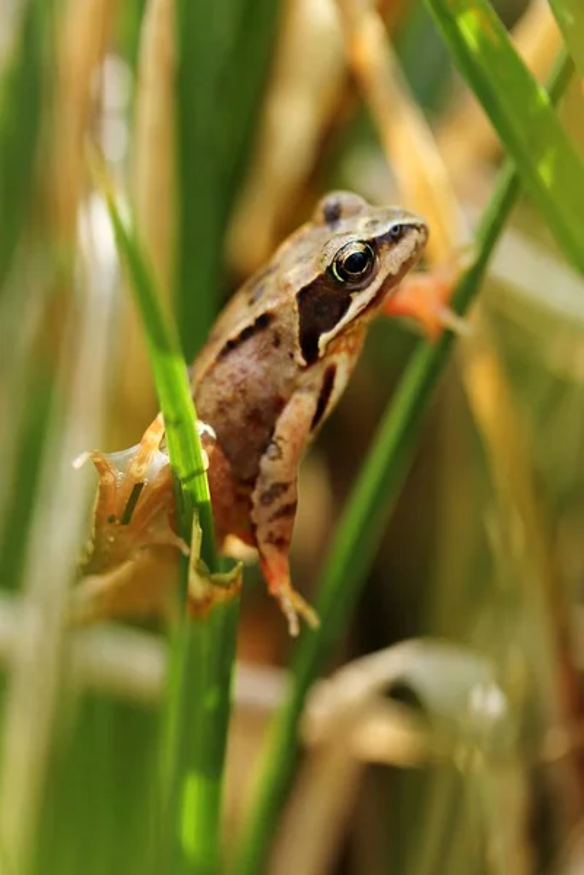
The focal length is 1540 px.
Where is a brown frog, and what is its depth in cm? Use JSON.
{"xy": [272, 384], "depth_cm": 19.9}
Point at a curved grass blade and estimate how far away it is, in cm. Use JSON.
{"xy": [189, 638], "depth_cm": 16.9}
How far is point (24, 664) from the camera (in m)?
0.23
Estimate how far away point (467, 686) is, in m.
0.23
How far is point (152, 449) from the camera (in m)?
0.17
